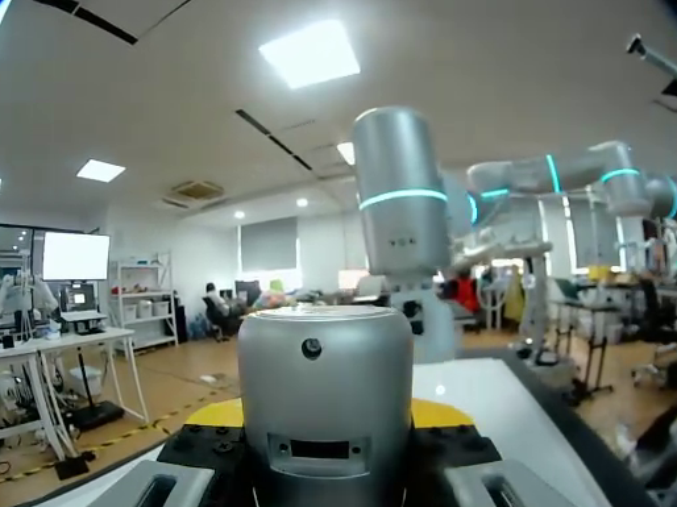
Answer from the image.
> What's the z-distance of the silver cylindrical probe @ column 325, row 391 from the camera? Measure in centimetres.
About 6.2 cm.
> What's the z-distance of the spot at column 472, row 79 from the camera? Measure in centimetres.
About 189.7 cm.
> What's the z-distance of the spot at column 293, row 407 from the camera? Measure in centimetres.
About 6.2 cm.
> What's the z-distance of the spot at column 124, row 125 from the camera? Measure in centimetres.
About 194.1 cm.
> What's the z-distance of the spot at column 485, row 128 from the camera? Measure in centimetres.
About 269.3 cm.
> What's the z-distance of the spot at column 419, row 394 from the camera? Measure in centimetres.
About 50.5 cm.
